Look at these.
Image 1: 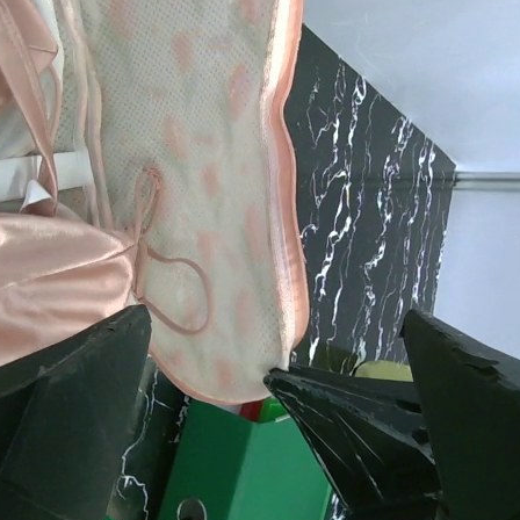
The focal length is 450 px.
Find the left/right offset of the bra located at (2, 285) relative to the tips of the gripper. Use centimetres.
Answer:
Approximately 15.6cm left.
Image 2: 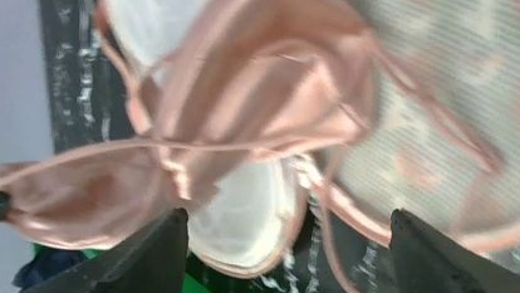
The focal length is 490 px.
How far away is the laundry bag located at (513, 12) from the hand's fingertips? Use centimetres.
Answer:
I'd put it at 14.8cm.
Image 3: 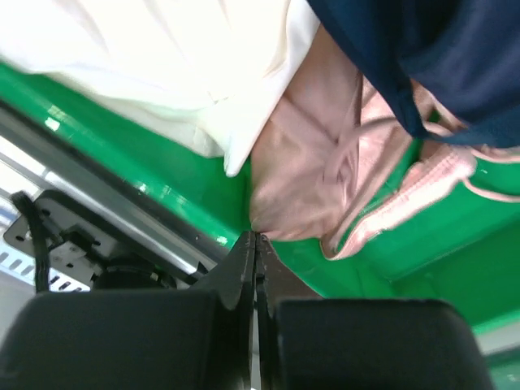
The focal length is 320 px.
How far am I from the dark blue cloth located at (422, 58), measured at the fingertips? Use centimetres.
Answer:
9.7cm from the fingertips.
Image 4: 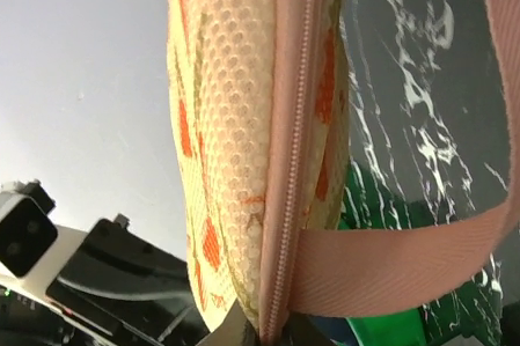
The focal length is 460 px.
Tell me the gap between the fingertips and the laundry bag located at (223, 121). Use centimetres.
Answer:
I estimate 6.4cm.
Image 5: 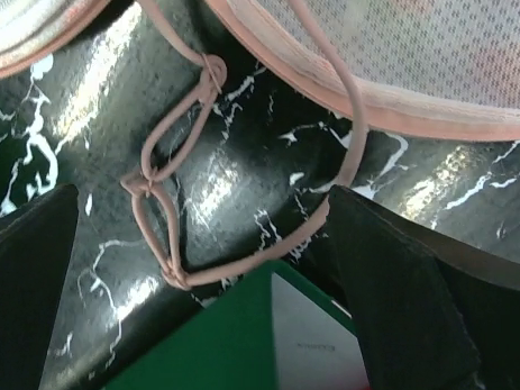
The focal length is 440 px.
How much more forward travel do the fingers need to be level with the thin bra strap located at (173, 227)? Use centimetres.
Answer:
It's 0.7cm.
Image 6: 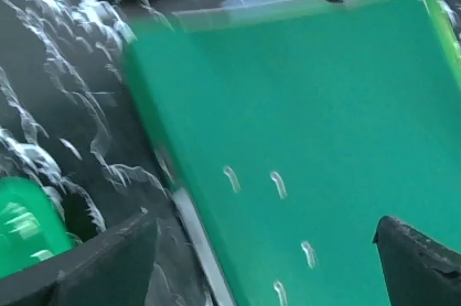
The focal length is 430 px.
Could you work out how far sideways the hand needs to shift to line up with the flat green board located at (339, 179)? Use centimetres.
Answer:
Around 5.1cm right.
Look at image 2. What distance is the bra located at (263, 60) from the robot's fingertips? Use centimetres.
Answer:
14.2cm away.
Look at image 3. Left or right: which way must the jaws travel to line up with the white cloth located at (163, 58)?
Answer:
Left, as far as I can tell.
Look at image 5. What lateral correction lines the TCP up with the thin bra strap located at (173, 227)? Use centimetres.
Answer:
About 1.1cm left, I think.
